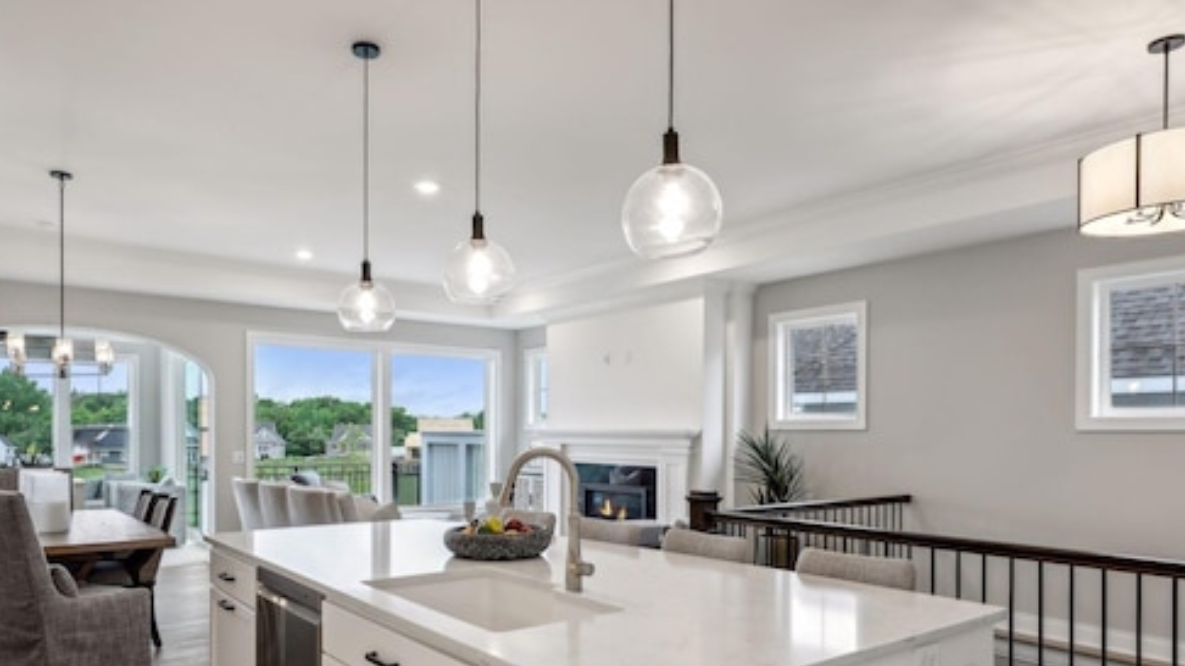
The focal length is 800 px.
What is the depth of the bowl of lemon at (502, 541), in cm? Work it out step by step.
Edges: (443, 536), (552, 536)
True size ≈ 37.3 cm
Size in pixels = 552 − 443 = 109 px
Distance from the camera = focal length × true size ÷ size in pixels = 800 × 37.3 ÷ 109 = 273.8 cm
